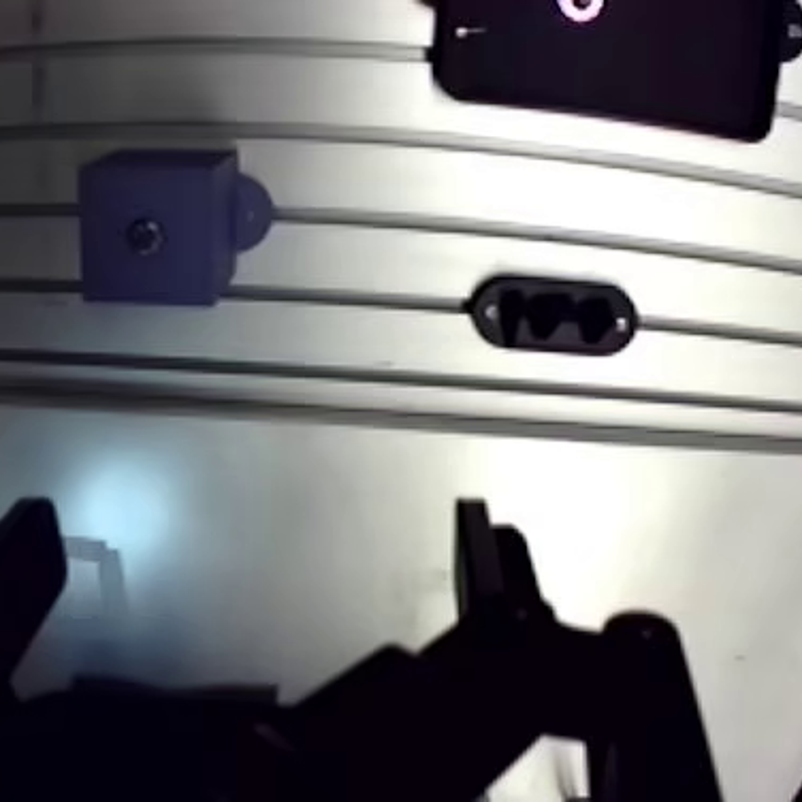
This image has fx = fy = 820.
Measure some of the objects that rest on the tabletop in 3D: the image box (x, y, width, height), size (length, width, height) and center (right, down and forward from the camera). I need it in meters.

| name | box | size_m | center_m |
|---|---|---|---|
| purple box | [79, 151, 194, 156] | [0.093, 0.077, 0.071] | [-0.123, -0.103, 0.436] |
| black oval socket | [467, 275, 171, 81] | [0.101, 0.040, 0.036] | [0.093, -0.050, 0.479] |

